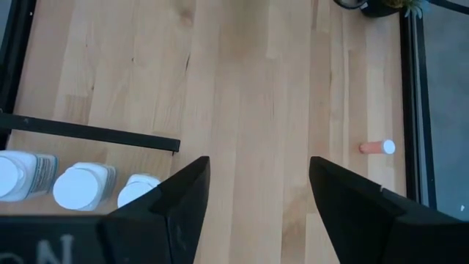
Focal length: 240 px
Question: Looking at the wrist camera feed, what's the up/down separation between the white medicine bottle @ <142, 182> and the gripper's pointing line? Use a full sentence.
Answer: For the arm to point straight at the white medicine bottle @ <142, 182>, its up/down shift in the gripper's own frame is 8.4 cm down.

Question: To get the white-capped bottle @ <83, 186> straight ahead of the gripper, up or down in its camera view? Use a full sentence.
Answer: In the gripper's camera frame, the direction toward the white-capped bottle @ <83, 186> is down.

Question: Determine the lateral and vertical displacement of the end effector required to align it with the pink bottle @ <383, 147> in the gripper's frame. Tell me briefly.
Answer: It's 26.2 cm right and 12.2 cm down.

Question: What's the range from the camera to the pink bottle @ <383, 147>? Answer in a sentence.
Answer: The camera's distance to the pink bottle @ <383, 147> comes out to 42.7 cm.

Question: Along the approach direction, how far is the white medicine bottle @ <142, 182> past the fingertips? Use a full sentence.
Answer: Along the gripper's pointing direction, the white medicine bottle @ <142, 182> lies ahead of the fingertips by 12.0 cm.

